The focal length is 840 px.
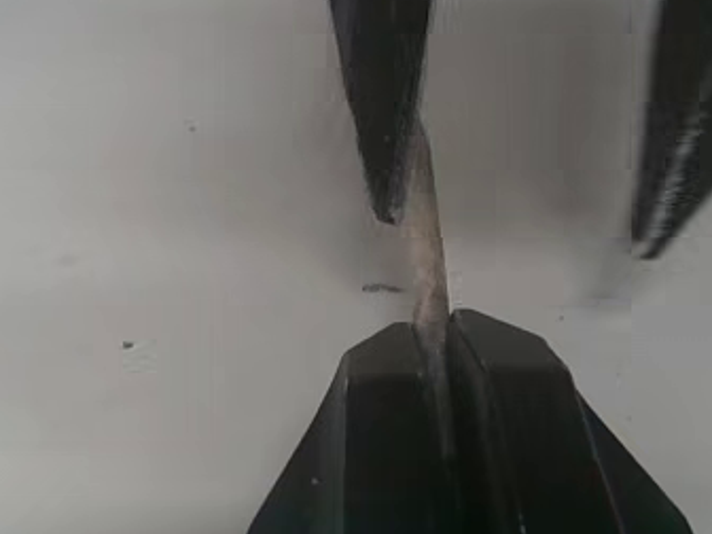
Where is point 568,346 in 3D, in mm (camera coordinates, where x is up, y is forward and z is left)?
(-11, 112, -29)

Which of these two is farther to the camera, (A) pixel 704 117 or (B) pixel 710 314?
(B) pixel 710 314

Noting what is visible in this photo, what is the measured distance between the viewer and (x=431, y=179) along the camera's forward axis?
124 mm

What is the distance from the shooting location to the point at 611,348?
11.2 cm

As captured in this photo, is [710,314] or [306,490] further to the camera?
[710,314]

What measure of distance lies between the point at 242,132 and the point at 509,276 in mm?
47

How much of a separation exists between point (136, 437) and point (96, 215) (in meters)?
0.04

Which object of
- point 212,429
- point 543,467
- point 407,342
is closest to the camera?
point 543,467

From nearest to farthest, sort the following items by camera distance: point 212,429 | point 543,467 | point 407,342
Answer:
point 543,467 → point 407,342 → point 212,429

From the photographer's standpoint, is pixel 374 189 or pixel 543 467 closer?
pixel 543 467

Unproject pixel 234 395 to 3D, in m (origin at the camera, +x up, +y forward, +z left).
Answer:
(-0.017, 0.111, 0.016)

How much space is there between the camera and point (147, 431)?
0.11 metres

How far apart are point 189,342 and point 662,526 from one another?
6.9 centimetres

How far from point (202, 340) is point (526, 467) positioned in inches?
2.33

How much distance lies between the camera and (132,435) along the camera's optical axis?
4.28 inches

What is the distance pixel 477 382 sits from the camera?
3.05 inches

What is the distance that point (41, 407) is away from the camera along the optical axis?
11.1 centimetres

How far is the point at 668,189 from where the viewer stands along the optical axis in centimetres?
9.3

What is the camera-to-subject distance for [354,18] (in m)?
0.09

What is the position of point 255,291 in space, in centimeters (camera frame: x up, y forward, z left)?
(-0.3, 11.8, 1.4)

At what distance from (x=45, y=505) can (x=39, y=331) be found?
24 mm

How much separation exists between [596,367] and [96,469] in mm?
66

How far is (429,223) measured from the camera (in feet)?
0.39
